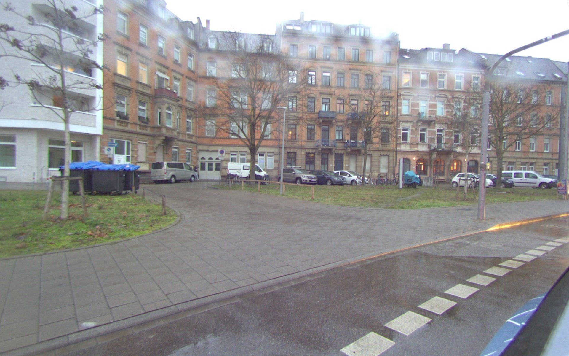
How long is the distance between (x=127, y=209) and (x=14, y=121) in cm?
1818

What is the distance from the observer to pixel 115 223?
7284 mm

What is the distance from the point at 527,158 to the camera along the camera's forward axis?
138ft

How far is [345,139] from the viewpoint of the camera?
127ft

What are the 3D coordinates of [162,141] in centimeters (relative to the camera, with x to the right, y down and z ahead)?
(-1259, -342, 3127)

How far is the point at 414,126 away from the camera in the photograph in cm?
4010

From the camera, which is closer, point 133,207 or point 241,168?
point 133,207

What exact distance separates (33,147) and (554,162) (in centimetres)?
6151

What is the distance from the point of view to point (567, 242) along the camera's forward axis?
6.82m

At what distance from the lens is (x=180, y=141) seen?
33.9 m

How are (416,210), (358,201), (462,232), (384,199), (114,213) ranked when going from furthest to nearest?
(384,199)
(358,201)
(416,210)
(114,213)
(462,232)

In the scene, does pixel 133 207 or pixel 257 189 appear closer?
pixel 133 207

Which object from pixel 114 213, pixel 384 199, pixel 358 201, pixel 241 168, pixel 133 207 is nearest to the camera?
pixel 114 213

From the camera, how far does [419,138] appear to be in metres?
40.2

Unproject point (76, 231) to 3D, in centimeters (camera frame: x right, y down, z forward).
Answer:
(-436, 116, 627)

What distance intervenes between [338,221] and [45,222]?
7.17 meters

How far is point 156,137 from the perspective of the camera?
98.4 ft

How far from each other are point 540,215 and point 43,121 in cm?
2898

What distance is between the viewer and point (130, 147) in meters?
27.7

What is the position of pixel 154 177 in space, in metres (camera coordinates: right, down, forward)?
(-11.43, 0.28, 26.71)

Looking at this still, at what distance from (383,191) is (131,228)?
656 inches

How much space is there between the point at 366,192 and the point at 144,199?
13.2m

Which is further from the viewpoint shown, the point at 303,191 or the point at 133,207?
the point at 303,191
